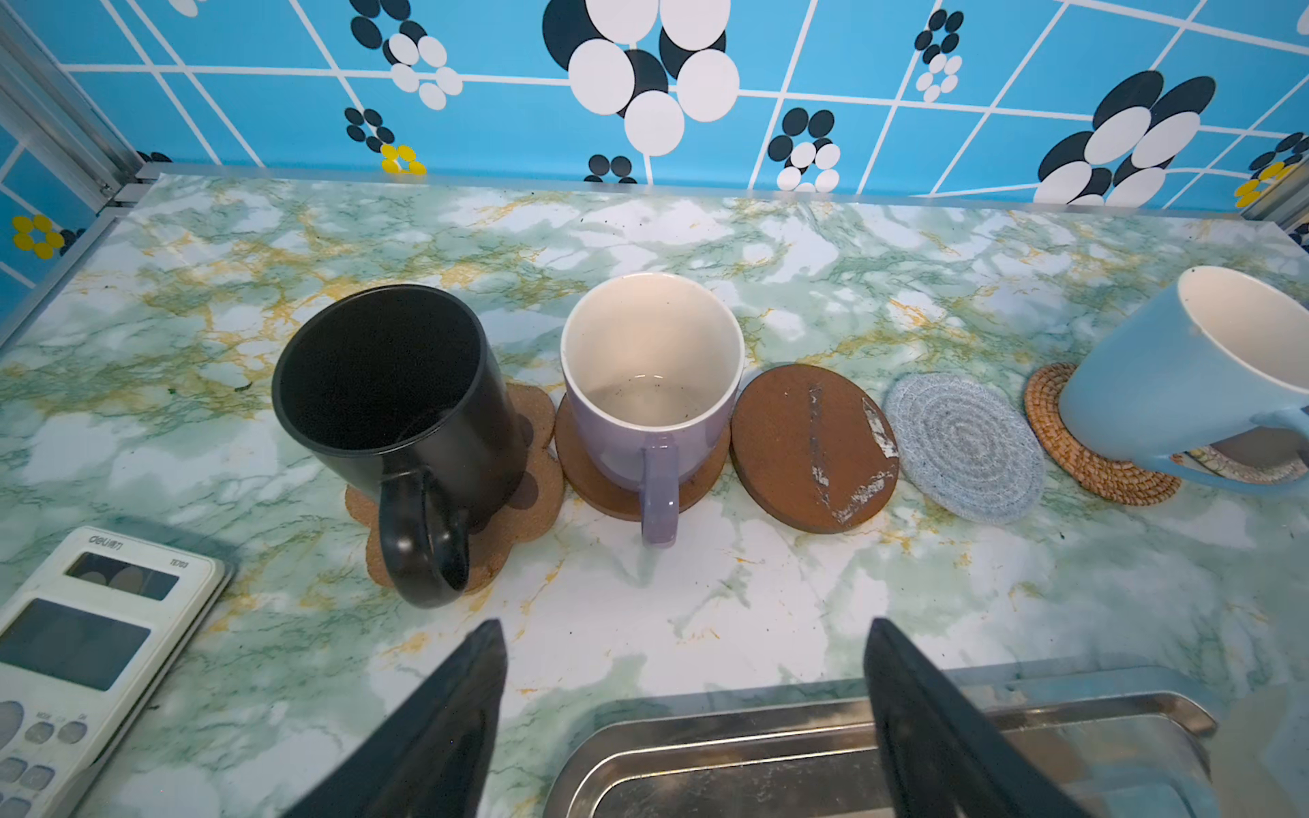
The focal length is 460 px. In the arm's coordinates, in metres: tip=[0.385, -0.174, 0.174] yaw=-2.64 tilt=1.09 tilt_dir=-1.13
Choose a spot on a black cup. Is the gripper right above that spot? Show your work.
Black cup: pixel (396, 396)
Spot straight below the gripper: (643, 695)
Offset right in the image ~ -0.139 m
Offset up in the image ~ 0.124 m
Image right, in the arm's axes = (cos(yaw), sin(yaw)) = (cos(-2.64), sin(-2.64)) = (-0.877, -0.481)
Image up, in the arm's axes = (-sin(yaw), cos(yaw)) = (0.481, -0.877)
Move = offset right * image right + offset up * image up = -0.139 * (-0.877, -0.481) + 0.124 * (0.481, -0.877) = (0.182, -0.042) m
Goal = tip + move = (0.385, -0.174) + (0.182, -0.042) = (0.567, -0.216) m
Length of the move = sqrt(0.182**2 + (-0.042)**2) = 0.187 m
Lined up (within 0.02 m)? 0.187 >= 0.02, so no
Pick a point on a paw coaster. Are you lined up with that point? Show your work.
Paw coaster: pixel (546, 461)
Spot straight below the gripper: (643, 695)
Offset right in the image ~ -0.063 m
Offset up in the image ~ 0.111 m
Image right, in the arm's axes = (cos(yaw), sin(yaw)) = (cos(-2.64), sin(-2.64)) = (-0.877, -0.481)
Image up, in the arm's axes = (-sin(yaw), cos(yaw)) = (0.481, -0.877)
Move = offset right * image right + offset up * image up = -0.063 * (-0.877, -0.481) + 0.111 * (0.481, -0.877) = (0.109, -0.067) m
Goal = tip + move = (0.385, -0.174) + (0.109, -0.067) = (0.494, -0.241) m
Length of the move = sqrt(0.109**2 + (-0.067)**2) = 0.128 m
Lined up (within 0.02 m)? 0.128 >= 0.02, so no
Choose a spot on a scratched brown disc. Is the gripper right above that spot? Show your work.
Scratched brown disc: pixel (815, 447)
Spot straight below the gripper: (643, 695)
Offset right in the image ~ 0.104 m
Offset up in the image ~ 0.123 m
Image right, in the arm's axes = (cos(yaw), sin(yaw)) = (cos(-2.64), sin(-2.64)) = (-0.877, -0.481)
Image up, in the arm's axes = (-sin(yaw), cos(yaw)) = (0.481, -0.877)
Move = offset right * image right + offset up * image up = 0.104 * (-0.877, -0.481) + 0.123 * (0.481, -0.877) = (-0.032, -0.158) m
Goal = tip + move = (0.385, -0.174) + (-0.032, -0.158) = (0.353, -0.332) m
Length of the move = sqrt((-0.032)**2 + (-0.158)**2) = 0.161 m
Lined up (within 0.02 m)? 0.161 >= 0.02, so no
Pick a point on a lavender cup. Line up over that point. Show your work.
Lavender cup: pixel (652, 382)
Spot straight below the gripper: (643, 695)
Offset right in the image ~ -0.002 m
Offset up in the image ~ 0.157 m
Image right, in the arm's axes = (cos(yaw), sin(yaw)) = (cos(-2.64), sin(-2.64)) = (-0.877, -0.481)
Image up, in the arm's axes = (-sin(yaw), cos(yaw)) = (0.481, -0.877)
Move = offset right * image right + offset up * image up = -0.002 * (-0.877, -0.481) + 0.157 * (0.481, -0.877) = (0.077, -0.137) m
Goal = tip + move = (0.385, -0.174) + (0.077, -0.137) = (0.462, -0.311) m
Length of the move = sqrt(0.077**2 + (-0.137)**2) = 0.157 m
Lined up to begin with (within 0.02 m)? 0.157 >= 0.02, so no
